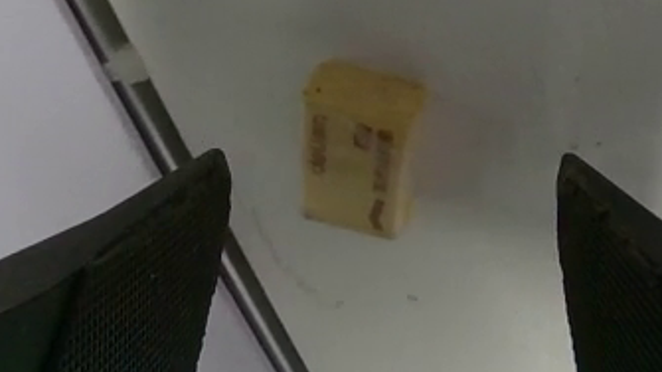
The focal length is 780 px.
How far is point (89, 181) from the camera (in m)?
0.190
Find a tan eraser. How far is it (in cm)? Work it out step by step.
Location: (364, 149)
Edges: (303, 139), (412, 156)
Apparent span = sqrt((412 - 303)**2 + (156 - 139)**2) = 110 px
True span ~ 2.1 cm
Depth = focal length * true span / apparent span = 780 * 2.1 / 110 = 14.9 cm
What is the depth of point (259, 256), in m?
0.193
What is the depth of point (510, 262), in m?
0.172
